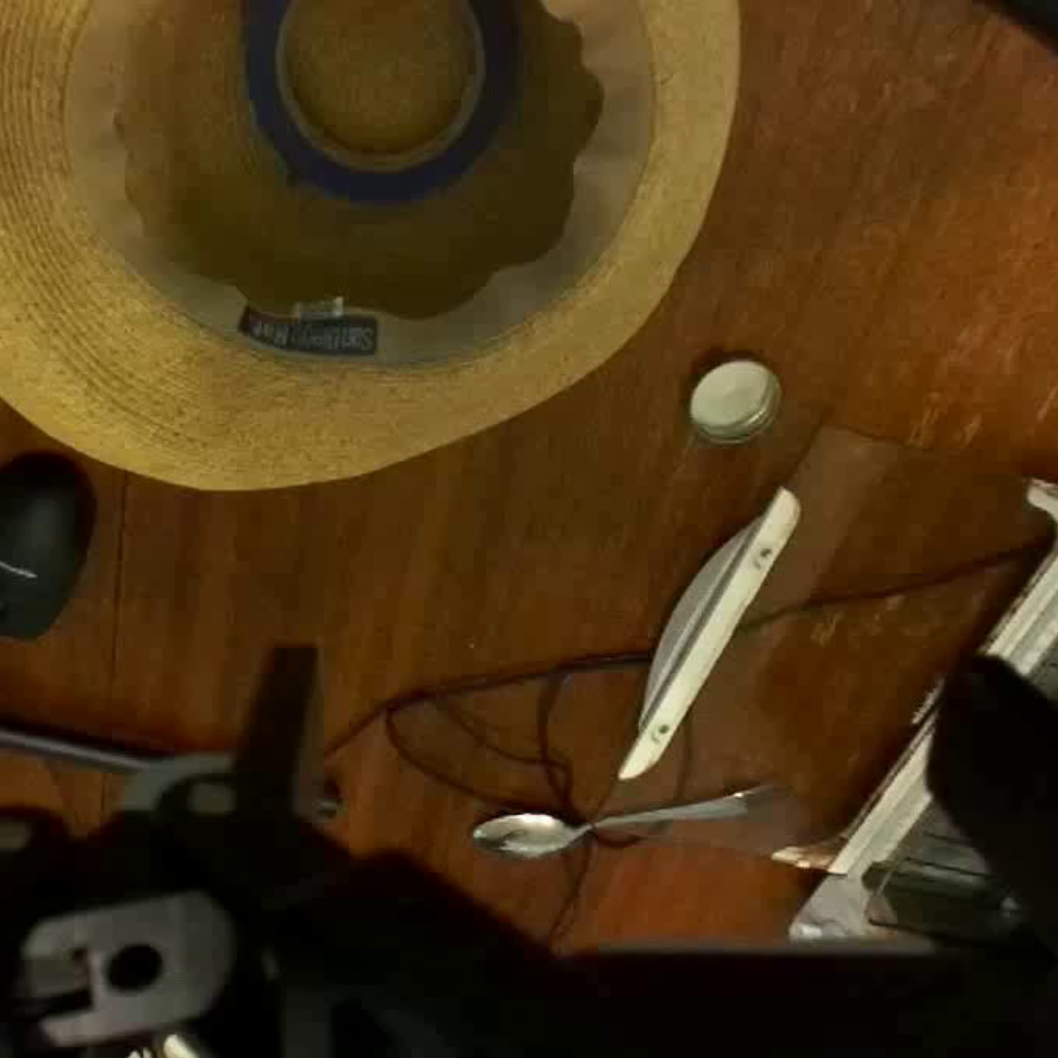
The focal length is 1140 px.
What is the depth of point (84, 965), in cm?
11.2
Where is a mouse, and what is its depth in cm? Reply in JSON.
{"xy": [28, 527], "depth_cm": 55.9}
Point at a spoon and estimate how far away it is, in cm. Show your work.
Location: (519, 835)
Endpoints: (476, 841), (752, 809)
Span in pixels = sqrt((752 - 476)^2 + (841 - 809)^2) = 278 px
Real span ≈ 17.3 cm
Distance from the camera = focal length * real span / span in pixels = 1140 * 17.3 / 278 = 70.9 cm
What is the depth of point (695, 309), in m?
0.536
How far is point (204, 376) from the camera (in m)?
0.430
